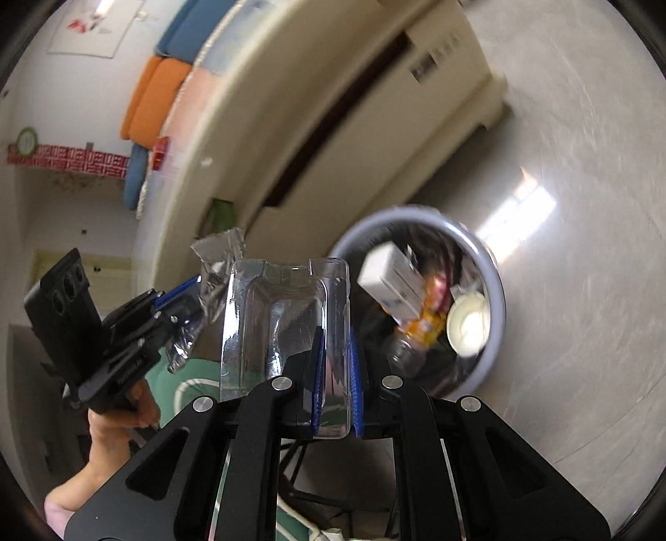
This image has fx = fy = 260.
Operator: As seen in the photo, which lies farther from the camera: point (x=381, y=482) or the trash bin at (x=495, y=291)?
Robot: Point (x=381, y=482) is further.
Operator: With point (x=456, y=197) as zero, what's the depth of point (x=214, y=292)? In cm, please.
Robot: -29.8 cm.
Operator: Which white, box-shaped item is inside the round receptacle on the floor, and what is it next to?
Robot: A small white carton, next to a crumpled orange and yellow wrapper.
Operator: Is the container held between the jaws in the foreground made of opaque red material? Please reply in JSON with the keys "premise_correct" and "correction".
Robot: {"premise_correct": false, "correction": "The container held between the jaws is clear and transparent, not opaque red."}
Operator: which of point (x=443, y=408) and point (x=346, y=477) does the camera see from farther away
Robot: Point (x=346, y=477), by depth.
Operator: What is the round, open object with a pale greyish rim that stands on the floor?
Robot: It is a trash bin.
